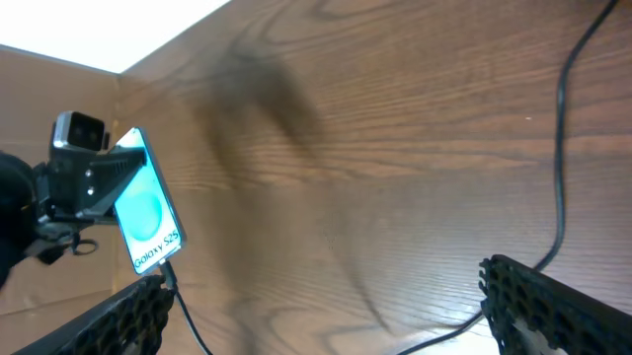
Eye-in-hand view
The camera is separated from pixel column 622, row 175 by 260 mm.
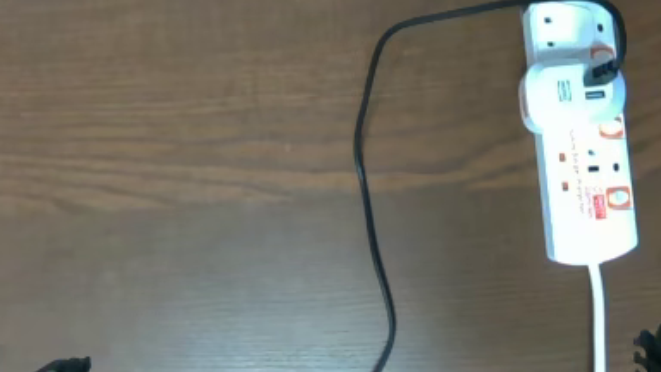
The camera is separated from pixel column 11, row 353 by 482 mm.
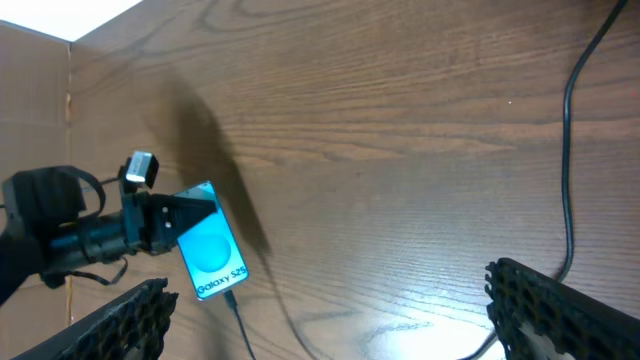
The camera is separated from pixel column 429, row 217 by 341 mm.
